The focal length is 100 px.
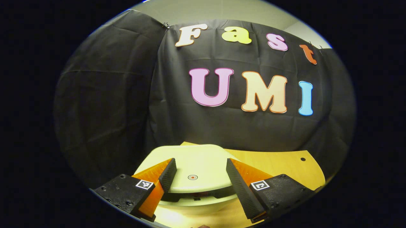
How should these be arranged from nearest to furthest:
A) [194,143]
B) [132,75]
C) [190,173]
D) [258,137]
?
[190,173] → [132,75] → [258,137] → [194,143]

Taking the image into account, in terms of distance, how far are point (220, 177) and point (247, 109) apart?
0.610m

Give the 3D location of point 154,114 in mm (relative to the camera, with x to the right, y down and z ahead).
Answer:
(-436, 4, 831)

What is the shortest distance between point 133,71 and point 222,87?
62.5 cm

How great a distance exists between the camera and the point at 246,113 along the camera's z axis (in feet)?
2.135

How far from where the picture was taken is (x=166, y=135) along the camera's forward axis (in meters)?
0.901

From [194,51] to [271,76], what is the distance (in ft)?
1.969

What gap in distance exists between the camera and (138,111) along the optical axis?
652 mm

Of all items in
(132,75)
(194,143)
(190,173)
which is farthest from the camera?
(194,143)

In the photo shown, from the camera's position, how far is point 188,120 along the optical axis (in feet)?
2.593

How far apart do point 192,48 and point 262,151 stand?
111.7 cm

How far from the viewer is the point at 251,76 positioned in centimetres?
57.7

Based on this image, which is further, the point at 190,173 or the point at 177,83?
the point at 177,83

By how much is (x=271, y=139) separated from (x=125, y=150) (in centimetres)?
108.4

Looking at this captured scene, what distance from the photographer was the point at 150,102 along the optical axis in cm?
78.4

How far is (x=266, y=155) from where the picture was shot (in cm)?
62.2

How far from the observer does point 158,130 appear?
2.895 feet

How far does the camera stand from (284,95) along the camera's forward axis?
533 mm

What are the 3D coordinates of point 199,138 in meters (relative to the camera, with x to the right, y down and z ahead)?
(-0.028, 0.231, 0.816)

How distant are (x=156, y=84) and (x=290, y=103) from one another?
1083mm

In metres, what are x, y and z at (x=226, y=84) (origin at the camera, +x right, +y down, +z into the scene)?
(0.157, -0.222, 0.638)

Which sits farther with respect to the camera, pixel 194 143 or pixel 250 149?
pixel 194 143
